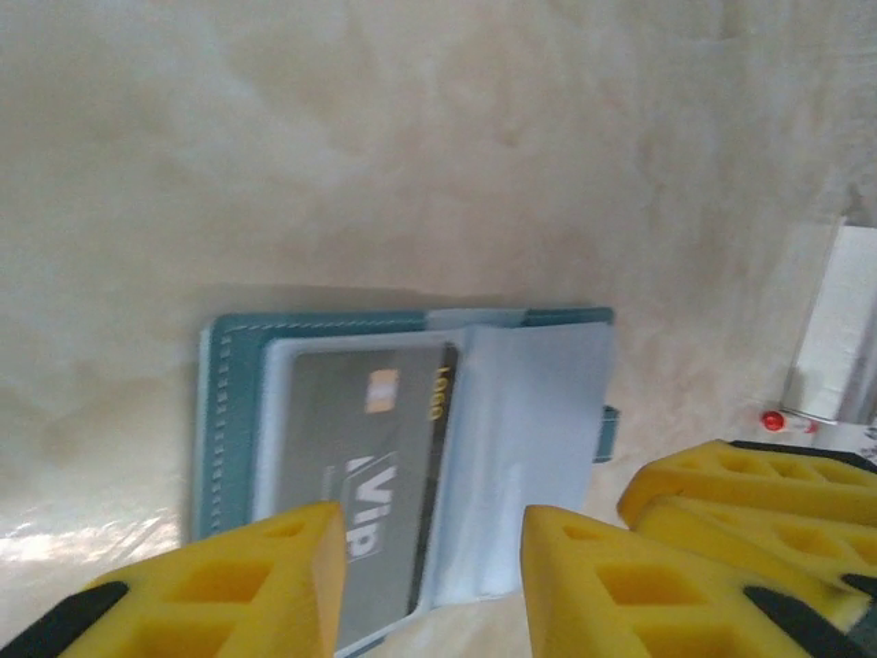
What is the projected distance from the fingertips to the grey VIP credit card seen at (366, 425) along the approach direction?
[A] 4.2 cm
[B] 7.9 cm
A
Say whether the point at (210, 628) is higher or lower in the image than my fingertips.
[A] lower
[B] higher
A
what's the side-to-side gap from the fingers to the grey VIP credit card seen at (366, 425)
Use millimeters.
17 mm to the left
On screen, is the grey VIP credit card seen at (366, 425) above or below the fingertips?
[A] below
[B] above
B
